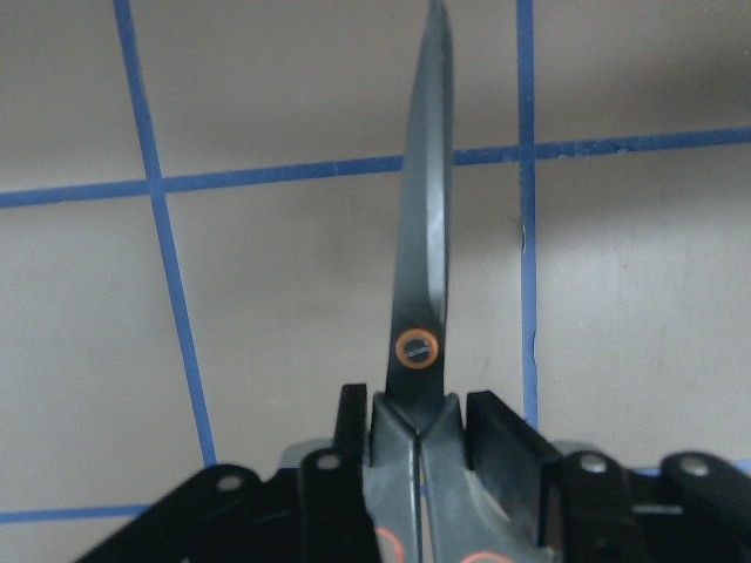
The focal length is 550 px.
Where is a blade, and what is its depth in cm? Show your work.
Position in the image: (420, 280)
Endpoints: (401, 214), (448, 216)
Apparent size = sqrt((448 - 401)^2 + (216 - 214)^2) = 47 px
True size ≈ 1.1 cm
Depth = focal length * true size / apparent size = 550 * 1.1 / 47 = 12.9 cm
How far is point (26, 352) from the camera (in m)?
0.350
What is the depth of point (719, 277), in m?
0.349
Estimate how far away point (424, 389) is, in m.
0.140
